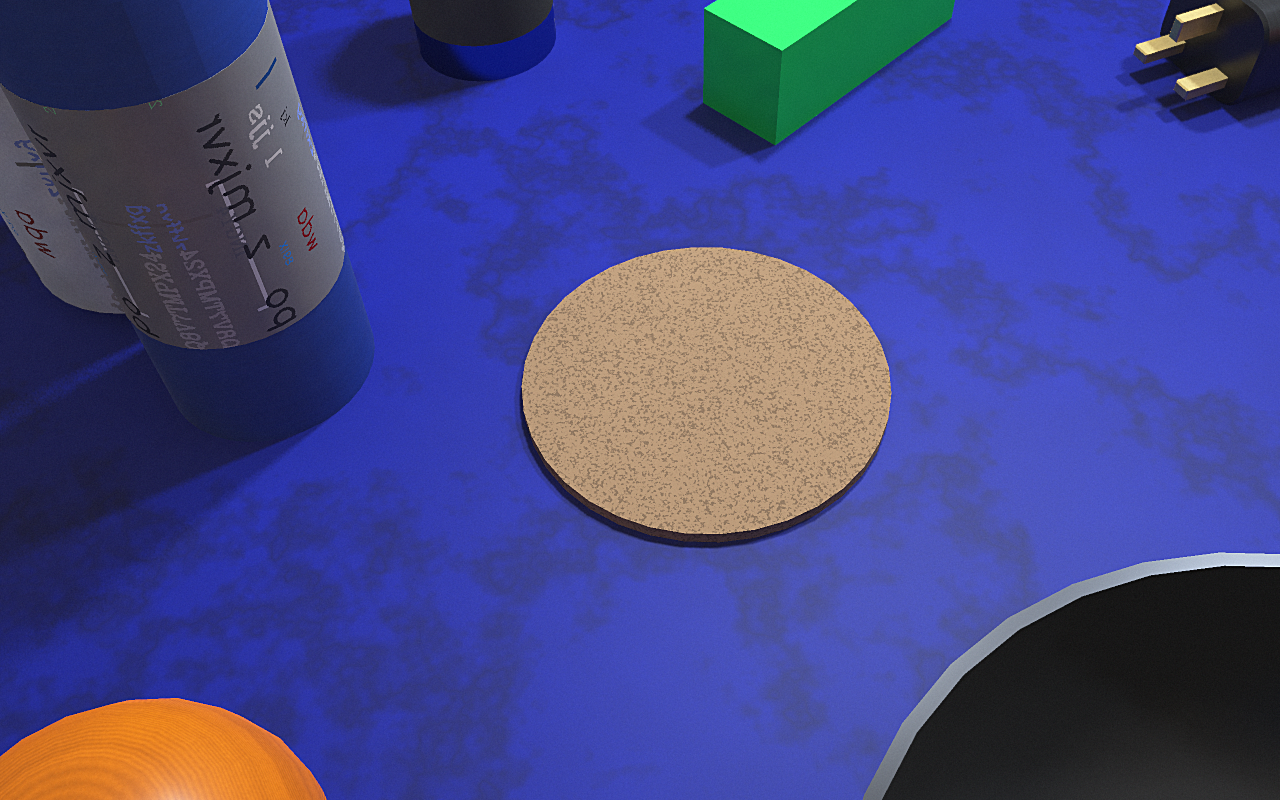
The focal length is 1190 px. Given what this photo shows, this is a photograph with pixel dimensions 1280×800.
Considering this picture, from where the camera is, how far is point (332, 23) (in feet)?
1.501

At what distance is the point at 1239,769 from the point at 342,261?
0.809ft

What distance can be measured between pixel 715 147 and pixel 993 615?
0.620ft

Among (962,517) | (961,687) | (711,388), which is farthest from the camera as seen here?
(711,388)

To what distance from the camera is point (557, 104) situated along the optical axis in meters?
0.423

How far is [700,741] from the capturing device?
0.276 meters

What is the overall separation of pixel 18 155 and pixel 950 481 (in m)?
0.260

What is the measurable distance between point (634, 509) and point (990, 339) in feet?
0.394

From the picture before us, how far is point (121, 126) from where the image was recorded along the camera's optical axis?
0.247m

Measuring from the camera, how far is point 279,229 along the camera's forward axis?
0.287 meters

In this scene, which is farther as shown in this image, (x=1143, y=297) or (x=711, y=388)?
(x=1143, y=297)

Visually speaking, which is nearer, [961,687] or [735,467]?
[961,687]

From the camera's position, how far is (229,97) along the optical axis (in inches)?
10.07

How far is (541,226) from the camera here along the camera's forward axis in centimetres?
38.5

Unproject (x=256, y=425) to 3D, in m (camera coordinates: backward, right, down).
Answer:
(-0.329, -0.106, 0.007)

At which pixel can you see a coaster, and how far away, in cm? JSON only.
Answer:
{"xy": [706, 394], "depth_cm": 33.5}

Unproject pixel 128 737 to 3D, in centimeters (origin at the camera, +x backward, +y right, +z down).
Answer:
(-21.2, -9.1, 6.0)

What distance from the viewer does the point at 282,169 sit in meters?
0.279
